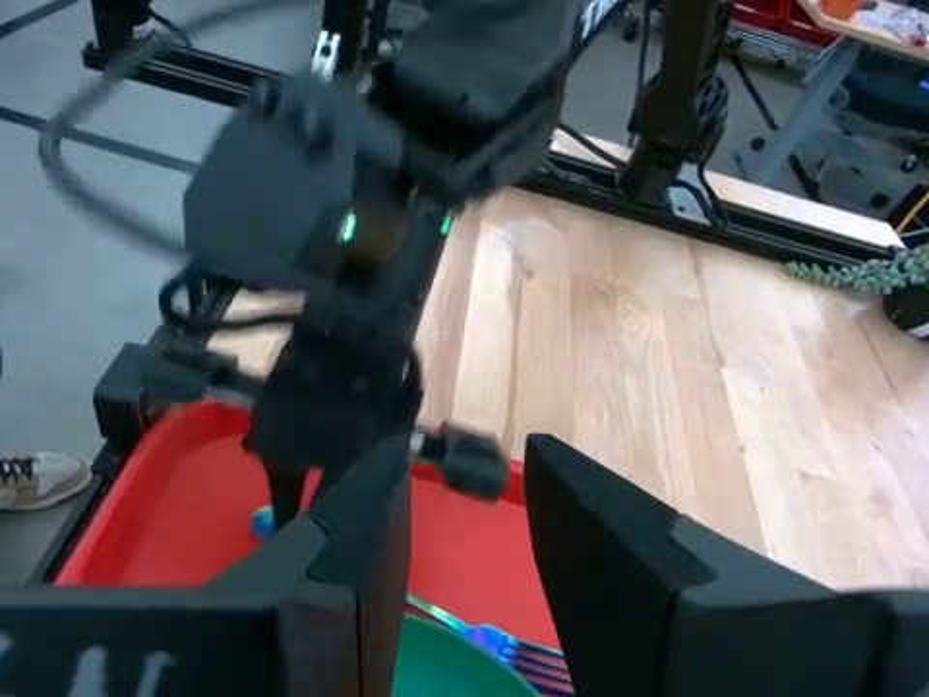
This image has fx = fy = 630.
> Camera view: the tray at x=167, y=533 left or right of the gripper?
left
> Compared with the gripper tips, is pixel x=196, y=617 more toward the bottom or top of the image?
bottom
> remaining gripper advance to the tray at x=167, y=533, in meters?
~0.194 meters
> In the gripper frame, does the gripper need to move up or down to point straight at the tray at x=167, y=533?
down
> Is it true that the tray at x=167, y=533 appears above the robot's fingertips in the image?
no
